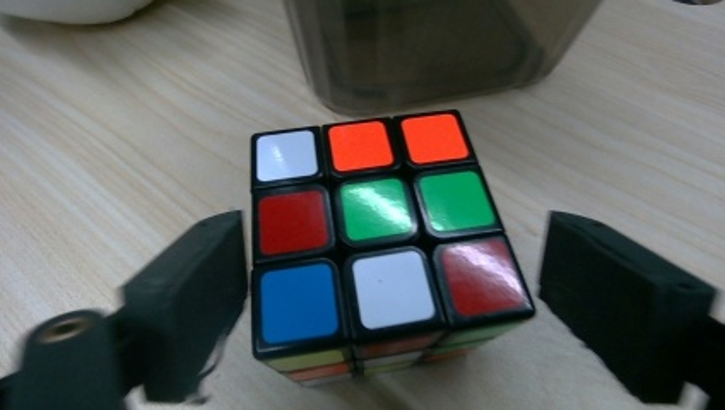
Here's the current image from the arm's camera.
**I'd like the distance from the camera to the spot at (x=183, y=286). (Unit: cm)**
around 6.1cm

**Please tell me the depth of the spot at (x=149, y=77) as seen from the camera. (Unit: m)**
around 0.188m

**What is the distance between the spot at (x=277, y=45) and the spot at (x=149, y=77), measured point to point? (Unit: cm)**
around 6.7cm

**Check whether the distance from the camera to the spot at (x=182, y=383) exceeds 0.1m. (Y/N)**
N

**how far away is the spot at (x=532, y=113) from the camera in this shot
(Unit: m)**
around 0.175m

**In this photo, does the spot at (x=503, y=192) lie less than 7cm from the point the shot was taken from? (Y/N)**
N

